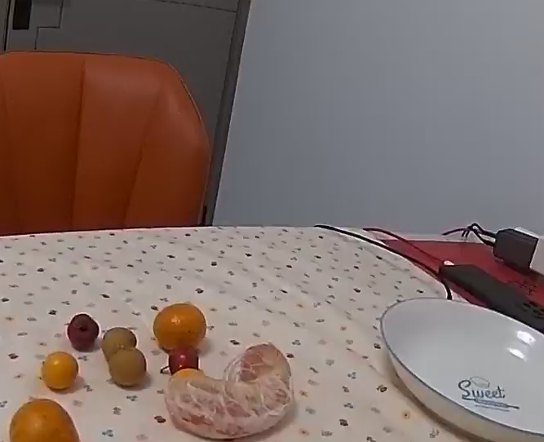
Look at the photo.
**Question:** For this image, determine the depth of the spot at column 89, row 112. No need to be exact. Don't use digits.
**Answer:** One hundred twelve centimetres.

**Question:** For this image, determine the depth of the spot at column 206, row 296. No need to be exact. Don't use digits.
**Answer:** Fifty-six centimetres.

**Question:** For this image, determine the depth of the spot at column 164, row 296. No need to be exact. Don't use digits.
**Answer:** Fifty-four centimetres.

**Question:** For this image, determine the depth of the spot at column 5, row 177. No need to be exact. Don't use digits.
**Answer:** One hundred three centimetres.

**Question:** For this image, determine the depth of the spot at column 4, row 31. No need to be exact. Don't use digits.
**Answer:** One hundred seventy-three centimetres.

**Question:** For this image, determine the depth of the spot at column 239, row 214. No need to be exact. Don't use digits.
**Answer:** Two hundred eighteen centimetres.

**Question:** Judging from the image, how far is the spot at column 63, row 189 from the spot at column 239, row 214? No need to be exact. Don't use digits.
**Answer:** One hundred ten centimetres.

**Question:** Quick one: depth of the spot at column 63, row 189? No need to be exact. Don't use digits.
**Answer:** One hundred twelve centimetres.

